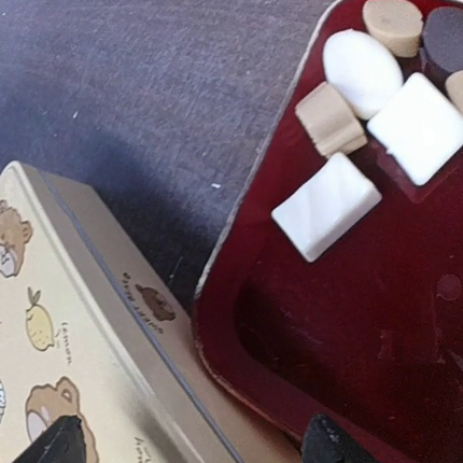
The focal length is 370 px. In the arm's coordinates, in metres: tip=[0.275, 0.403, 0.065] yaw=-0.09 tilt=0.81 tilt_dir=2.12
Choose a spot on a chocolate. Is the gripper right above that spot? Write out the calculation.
Chocolate: at (459, 42)
Where the gripper would land: (207, 427)
Offset right in the picture ≈ 0.095 m
Offset up in the picture ≈ 0.117 m
Picture right, in the arm's axes = (cos(yaw), sin(yaw)) = (cos(-0.09), sin(-0.09)) = (0.996, -0.090)
Picture up, in the arm's axes = (-sin(yaw), cos(yaw)) = (0.090, 0.996)
Move = offset right × picture right + offset up × picture up = 0.095 × (0.996, -0.090) + 0.117 × (0.090, 0.996) = (0.105, 0.108) m
New position = tip + move = (0.275, 0.403) + (0.105, 0.108) = (0.380, 0.511) m
Length of the move = √(0.105² + 0.108²) = 0.151 m
Lined up (within 0.02 m)? 0.151 ≥ 0.02, so no
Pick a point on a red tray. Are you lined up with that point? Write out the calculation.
Red tray: at (392, 336)
Where the gripper would land: (207, 427)
Offset right in the picture ≈ 0.051 m
Offset up in the picture ≈ 0.023 m
Picture right, in the arm's axes = (cos(yaw), sin(yaw)) = (cos(-0.09), sin(-0.09)) = (0.996, -0.090)
Picture up, in the arm's axes = (-sin(yaw), cos(yaw)) = (0.090, 0.996)
Move = offset right × picture right + offset up × picture up = 0.051 × (0.996, -0.090) + 0.023 × (0.090, 0.996) = (0.053, 0.018) m
New position = tip + move = (0.275, 0.403) + (0.053, 0.018) = (0.328, 0.421) m
Length of the move = √(0.053² + 0.018²) = 0.056 m
Lined up (within 0.02 m)? 0.056 ≥ 0.02, so no
